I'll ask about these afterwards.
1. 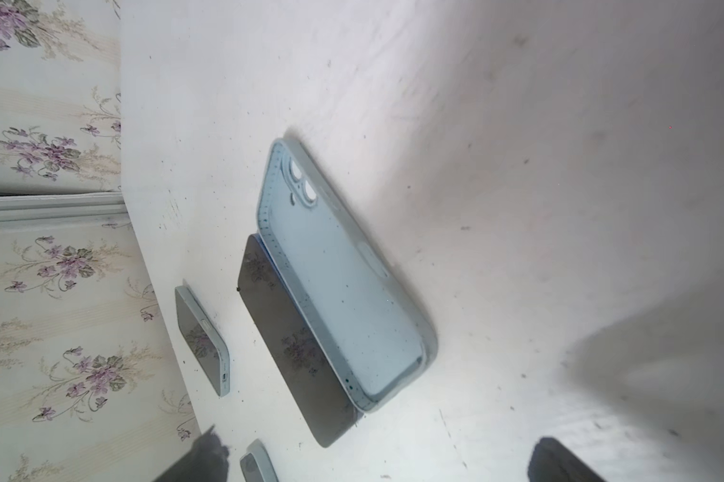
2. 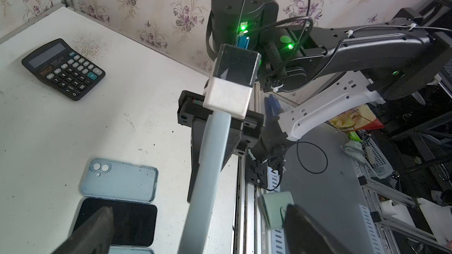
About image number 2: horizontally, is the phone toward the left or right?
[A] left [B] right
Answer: [A] left
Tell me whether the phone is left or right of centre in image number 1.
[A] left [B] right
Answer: [A] left
